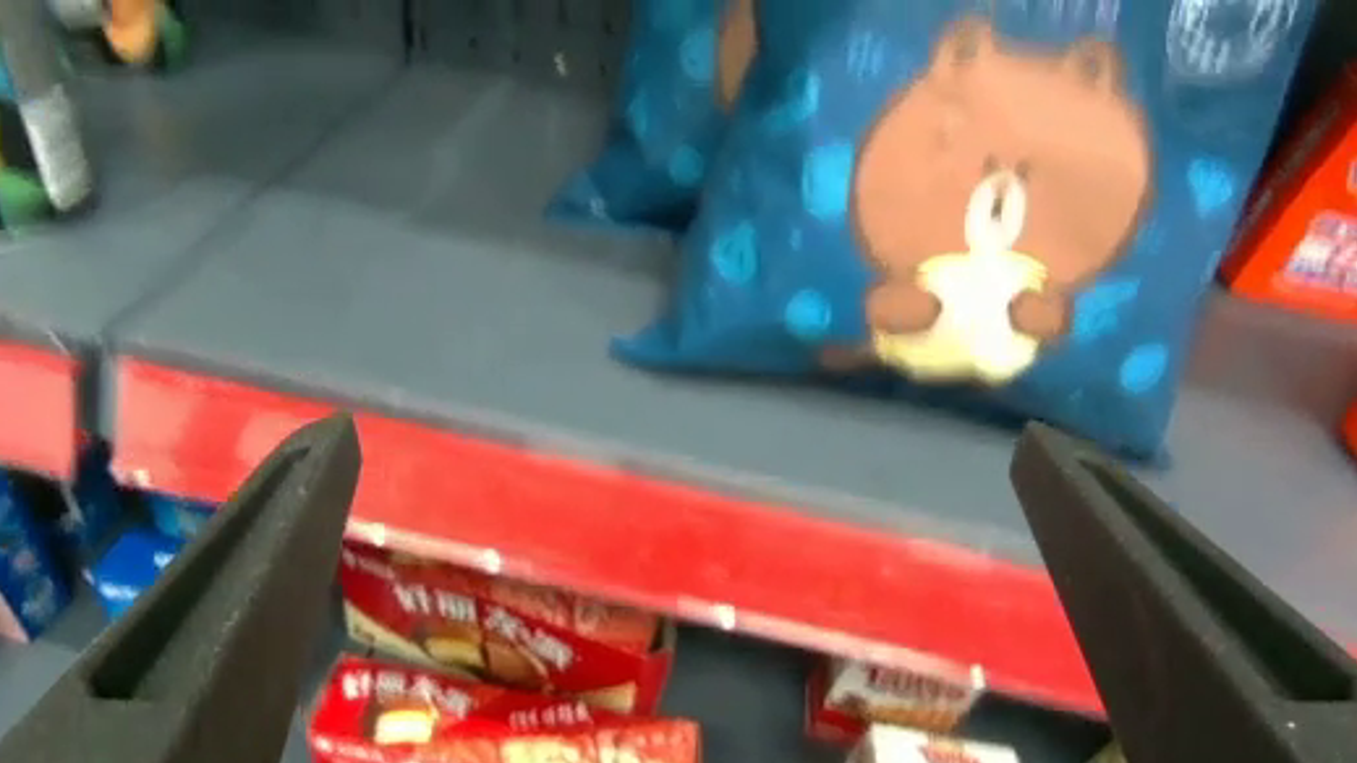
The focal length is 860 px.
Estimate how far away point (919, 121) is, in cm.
23.3
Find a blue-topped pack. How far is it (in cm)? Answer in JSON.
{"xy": [992, 155], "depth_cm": 23.5}
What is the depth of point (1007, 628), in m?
0.269
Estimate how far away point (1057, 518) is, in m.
0.109
